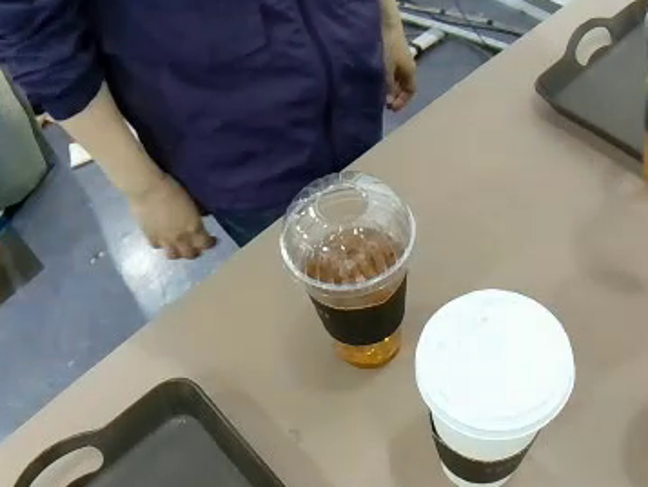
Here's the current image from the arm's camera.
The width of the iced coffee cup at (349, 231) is 83mm.
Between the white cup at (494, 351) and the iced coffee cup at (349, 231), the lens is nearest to the white cup.
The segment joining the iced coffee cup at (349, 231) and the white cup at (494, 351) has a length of 135mm.
